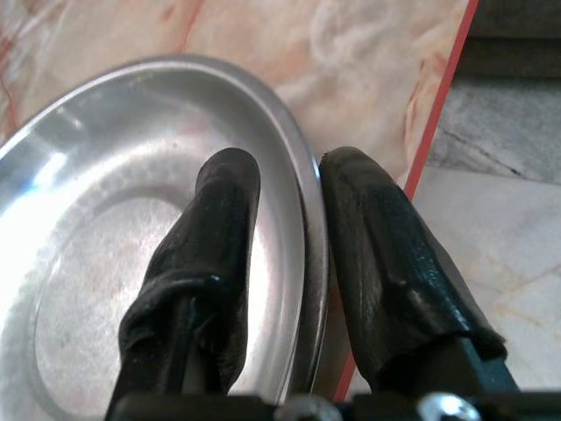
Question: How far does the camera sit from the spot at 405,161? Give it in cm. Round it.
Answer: Roughly 12 centimeters from the viewpoint.

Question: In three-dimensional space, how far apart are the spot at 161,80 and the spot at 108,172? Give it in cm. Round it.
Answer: It's about 6 centimeters.

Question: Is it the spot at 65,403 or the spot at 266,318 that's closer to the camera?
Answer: The spot at 266,318, it seems.

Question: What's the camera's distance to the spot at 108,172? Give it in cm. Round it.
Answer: It's roughly 18 centimeters from the lens.

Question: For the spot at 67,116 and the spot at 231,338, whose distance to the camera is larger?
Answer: The spot at 67,116 is deeper.

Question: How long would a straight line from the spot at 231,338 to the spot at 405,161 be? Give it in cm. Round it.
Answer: Estimated: 9 centimeters.

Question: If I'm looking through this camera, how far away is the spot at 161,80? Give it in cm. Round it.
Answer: About 15 centimeters from the camera.

